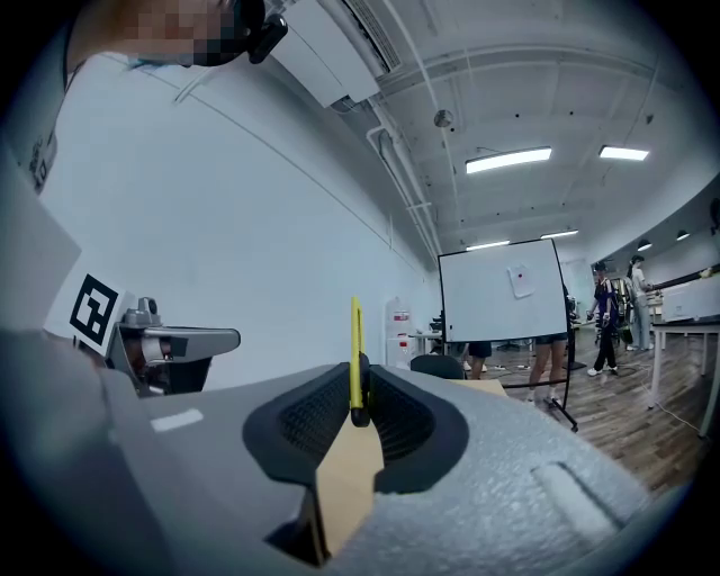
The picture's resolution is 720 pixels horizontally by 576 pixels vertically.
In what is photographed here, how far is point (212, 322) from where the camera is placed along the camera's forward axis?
0.549 m

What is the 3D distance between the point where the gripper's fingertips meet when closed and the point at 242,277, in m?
0.803

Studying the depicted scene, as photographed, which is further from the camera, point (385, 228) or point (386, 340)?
point (385, 228)

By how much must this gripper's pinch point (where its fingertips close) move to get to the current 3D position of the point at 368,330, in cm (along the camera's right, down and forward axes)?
(6.7, 38.9, 151.1)

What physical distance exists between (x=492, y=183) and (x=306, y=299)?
152.92 inches

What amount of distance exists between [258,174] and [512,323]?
214.1 centimetres

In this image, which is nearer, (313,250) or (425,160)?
(313,250)

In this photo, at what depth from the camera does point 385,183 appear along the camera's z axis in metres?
2.540

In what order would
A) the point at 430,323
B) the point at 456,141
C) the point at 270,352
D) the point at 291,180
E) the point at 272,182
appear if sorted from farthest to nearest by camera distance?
the point at 430,323 > the point at 456,141 > the point at 291,180 > the point at 272,182 > the point at 270,352

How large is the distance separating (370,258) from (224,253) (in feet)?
4.594

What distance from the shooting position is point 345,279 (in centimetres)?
140.0

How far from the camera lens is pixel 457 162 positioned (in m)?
2.269

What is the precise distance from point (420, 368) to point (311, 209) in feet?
4.614

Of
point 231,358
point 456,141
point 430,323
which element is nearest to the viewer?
point 231,358

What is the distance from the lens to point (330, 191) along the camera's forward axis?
1328 mm

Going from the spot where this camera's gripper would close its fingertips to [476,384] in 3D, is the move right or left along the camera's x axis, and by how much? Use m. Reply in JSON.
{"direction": "right", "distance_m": 0.546}

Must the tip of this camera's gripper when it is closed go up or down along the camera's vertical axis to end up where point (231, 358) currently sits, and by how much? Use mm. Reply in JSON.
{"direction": "down", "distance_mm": 261}

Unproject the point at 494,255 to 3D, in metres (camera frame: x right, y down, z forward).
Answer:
(1.215, -0.266, 1.323)

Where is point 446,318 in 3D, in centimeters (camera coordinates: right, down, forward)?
(79.6, 32.4, 150.2)

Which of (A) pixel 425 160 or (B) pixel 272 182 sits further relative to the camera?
(A) pixel 425 160

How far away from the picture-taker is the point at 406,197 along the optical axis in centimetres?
211.5

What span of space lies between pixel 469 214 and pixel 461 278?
126.67 inches

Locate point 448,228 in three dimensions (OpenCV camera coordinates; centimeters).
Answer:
(243.2, -158.1, 438.0)

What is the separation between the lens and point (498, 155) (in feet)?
4.317

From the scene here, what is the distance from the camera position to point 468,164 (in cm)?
154.0

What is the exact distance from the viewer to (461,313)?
4.690 feet

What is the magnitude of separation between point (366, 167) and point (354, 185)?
600mm
